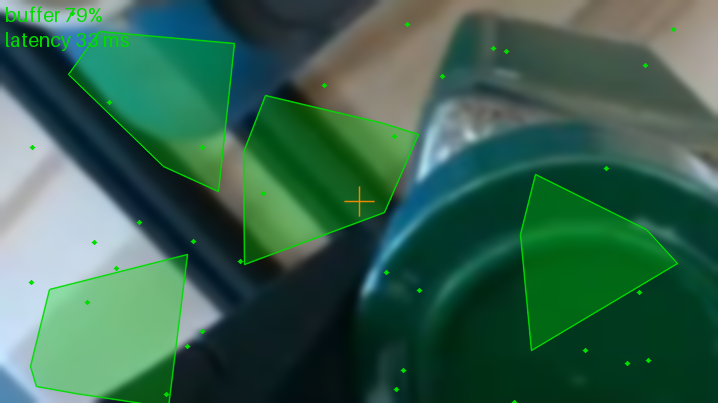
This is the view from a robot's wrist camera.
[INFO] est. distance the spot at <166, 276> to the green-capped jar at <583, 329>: 294 mm
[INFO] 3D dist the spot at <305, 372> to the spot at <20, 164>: 313 mm
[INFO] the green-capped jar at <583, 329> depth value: 79 mm
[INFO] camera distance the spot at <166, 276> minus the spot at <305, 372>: 282 mm
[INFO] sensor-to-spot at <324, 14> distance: 286 mm
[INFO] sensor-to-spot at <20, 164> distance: 360 mm
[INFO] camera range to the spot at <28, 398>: 408 mm
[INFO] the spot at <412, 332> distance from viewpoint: 82 mm
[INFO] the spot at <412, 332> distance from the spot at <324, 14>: 218 mm
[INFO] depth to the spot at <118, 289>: 368 mm
